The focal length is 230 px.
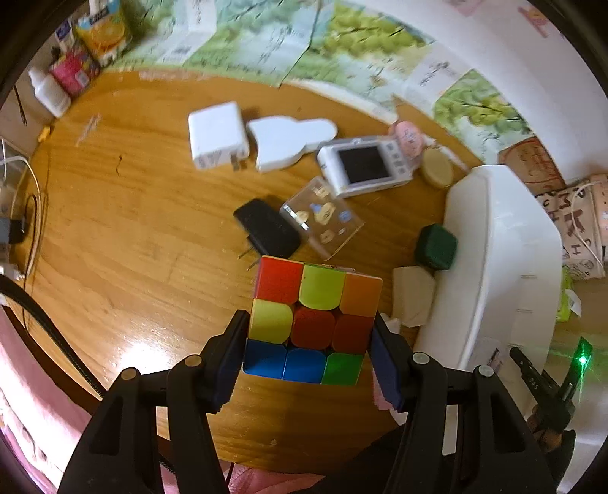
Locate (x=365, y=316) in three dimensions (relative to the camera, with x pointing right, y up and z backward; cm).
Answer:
(2.6, -2.7, -9.5)

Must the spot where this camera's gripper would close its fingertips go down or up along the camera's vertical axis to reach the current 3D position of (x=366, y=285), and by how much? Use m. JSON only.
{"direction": "up", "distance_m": 0.022}

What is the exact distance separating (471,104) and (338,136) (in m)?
0.23

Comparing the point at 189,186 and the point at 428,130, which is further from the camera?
the point at 428,130

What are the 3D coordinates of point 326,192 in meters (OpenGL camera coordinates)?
(0.019, 0.054, -0.199)

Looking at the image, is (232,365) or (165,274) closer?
(232,365)

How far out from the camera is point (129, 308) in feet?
0.61

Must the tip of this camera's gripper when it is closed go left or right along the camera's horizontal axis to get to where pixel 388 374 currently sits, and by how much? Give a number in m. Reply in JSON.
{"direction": "right", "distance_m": 0.031}

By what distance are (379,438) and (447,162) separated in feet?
1.18

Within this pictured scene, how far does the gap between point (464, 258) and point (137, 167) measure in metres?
0.35

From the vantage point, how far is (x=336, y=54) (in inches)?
9.76

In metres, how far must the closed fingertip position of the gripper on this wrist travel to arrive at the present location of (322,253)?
0.08

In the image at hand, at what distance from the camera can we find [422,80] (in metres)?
0.24

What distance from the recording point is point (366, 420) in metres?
0.21

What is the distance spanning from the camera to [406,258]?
0.24 meters

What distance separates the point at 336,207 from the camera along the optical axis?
19.8 cm

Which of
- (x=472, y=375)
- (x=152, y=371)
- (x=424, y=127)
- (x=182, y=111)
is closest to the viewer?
(x=472, y=375)

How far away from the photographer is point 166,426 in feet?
0.58

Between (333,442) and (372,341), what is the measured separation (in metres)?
0.21

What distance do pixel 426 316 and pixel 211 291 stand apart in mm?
212

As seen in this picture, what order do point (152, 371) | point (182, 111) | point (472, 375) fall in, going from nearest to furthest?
point (472, 375)
point (152, 371)
point (182, 111)

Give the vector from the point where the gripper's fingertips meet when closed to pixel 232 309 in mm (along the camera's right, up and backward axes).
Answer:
(-66, -16, -73)

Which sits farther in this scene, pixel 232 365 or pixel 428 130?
pixel 428 130

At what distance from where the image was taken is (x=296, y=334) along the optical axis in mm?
93

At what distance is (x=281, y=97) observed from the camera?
0.23 m

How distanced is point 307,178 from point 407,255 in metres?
0.13

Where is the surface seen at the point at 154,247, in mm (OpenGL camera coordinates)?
(-146, 6, -196)
